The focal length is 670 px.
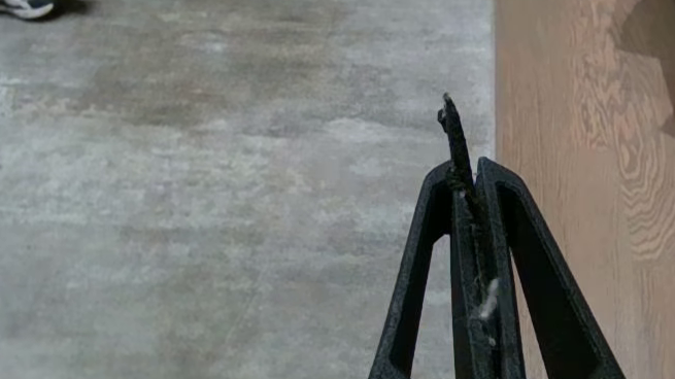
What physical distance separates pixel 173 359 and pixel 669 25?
150.0 cm

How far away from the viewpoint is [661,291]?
116.9 centimetres

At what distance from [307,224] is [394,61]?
55.7cm

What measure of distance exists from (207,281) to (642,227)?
2.822ft

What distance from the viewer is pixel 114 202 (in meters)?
1.44

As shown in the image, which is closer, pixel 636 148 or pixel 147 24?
pixel 636 148

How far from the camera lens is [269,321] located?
120.6cm

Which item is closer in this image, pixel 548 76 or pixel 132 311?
pixel 132 311

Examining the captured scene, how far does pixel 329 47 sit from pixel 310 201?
0.53 meters

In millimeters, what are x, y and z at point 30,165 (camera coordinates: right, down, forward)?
(-664, -49, 1535)

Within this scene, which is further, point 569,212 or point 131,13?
point 131,13

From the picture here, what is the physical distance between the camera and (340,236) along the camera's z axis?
1.32 metres

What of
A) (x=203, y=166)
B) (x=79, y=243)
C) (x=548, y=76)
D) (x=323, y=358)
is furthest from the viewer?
(x=548, y=76)

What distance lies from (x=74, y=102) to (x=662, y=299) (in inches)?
54.56

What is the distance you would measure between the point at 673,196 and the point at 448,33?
732 mm

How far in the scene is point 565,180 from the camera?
1.38 meters

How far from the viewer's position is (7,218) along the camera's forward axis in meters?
1.43

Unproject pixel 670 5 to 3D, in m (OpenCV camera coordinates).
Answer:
(0.933, -0.517, 1.782)

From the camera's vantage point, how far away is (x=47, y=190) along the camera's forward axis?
147.7 cm

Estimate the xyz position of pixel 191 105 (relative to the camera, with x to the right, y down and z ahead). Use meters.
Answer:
(-0.340, -0.195, 1.630)

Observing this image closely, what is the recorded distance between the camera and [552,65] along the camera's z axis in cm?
164.2

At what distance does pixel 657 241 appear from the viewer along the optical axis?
124.6 centimetres

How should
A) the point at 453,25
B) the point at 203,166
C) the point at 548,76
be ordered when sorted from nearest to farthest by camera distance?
the point at 203,166, the point at 548,76, the point at 453,25
